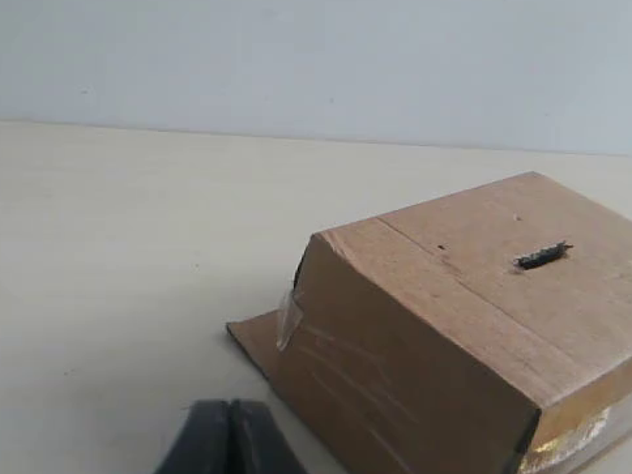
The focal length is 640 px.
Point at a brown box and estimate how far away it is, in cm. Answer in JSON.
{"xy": [458, 375], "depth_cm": 25.6}
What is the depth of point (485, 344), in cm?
25.6
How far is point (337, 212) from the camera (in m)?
0.56
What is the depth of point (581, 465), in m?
0.34
